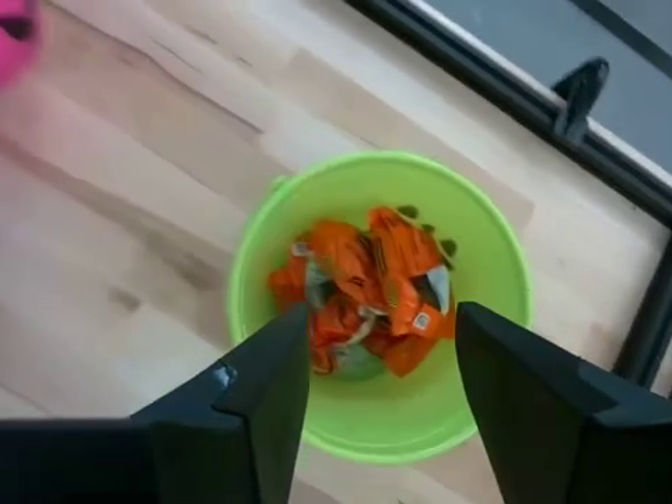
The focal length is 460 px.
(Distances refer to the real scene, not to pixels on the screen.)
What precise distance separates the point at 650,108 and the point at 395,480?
158.8 centimetres

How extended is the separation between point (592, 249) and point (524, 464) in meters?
0.34

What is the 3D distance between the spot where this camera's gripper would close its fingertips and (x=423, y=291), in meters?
0.16

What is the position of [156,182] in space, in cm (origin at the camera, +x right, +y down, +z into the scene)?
(-12.4, -4.8, 31.9)

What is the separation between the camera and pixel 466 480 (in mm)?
322

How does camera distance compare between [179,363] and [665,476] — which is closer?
[665,476]

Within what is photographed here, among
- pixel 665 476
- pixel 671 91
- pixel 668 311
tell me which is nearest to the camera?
pixel 665 476

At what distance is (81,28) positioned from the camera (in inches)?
12.82

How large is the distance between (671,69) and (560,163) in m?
1.52

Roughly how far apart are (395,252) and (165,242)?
159 millimetres

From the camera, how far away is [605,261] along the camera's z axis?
0.36 m

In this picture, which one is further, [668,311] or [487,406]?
[668,311]

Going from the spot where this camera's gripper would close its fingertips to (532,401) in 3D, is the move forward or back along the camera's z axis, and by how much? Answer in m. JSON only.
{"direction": "back", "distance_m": 0.037}

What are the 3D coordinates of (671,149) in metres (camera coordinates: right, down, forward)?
(1.071, -0.329, 1.399)

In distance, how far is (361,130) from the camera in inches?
13.59

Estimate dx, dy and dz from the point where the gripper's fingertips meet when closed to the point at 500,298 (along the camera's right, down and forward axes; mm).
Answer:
(74, 7, 132)

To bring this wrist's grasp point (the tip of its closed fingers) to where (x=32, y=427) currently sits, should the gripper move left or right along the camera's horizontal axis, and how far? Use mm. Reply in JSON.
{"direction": "left", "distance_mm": 37}

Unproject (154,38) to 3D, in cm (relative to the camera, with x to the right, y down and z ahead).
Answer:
(-13.2, -15.6, 33.2)

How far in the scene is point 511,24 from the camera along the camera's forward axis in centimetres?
138.0

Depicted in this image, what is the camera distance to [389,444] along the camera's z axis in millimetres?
213

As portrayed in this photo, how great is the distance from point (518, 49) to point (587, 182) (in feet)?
3.95

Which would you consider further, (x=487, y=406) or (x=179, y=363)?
(x=179, y=363)

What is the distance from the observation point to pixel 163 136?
1.062ft

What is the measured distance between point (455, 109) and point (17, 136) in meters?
0.32

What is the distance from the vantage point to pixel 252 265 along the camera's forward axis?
235 millimetres

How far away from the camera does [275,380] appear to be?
0.07m

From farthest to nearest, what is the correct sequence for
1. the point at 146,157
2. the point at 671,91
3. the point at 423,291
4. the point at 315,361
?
the point at 671,91 → the point at 146,157 → the point at 315,361 → the point at 423,291
